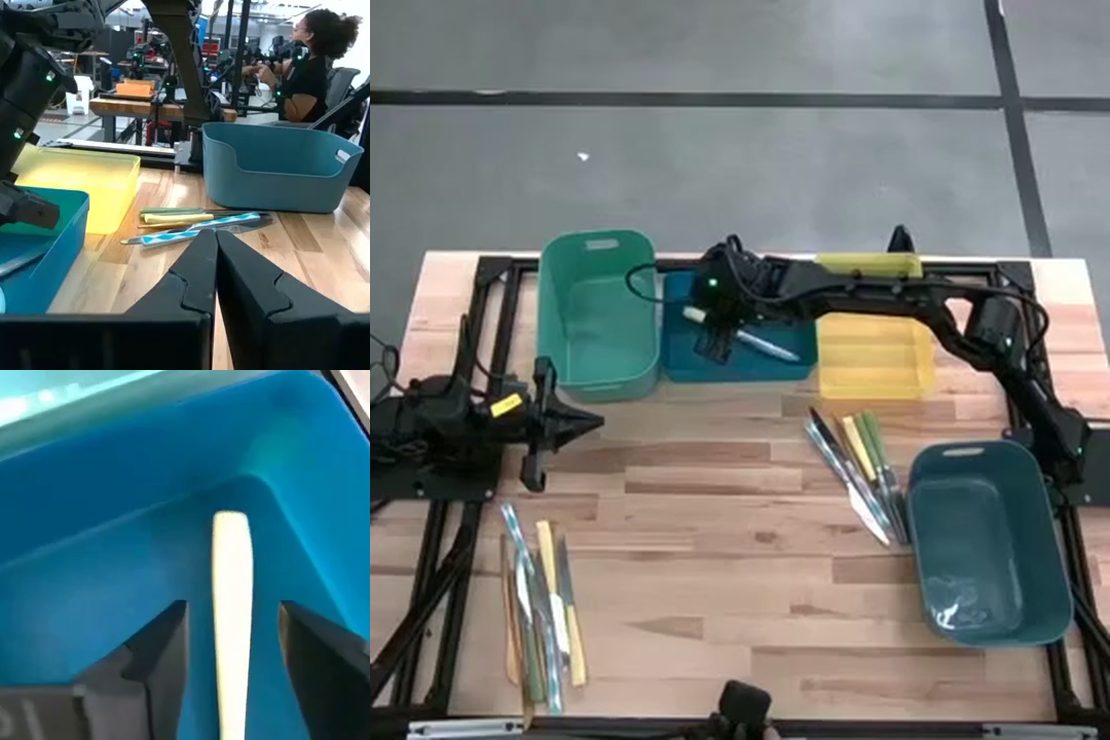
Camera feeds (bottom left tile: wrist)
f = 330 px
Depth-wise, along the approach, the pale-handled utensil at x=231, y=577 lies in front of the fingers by 3.7 centimeters.
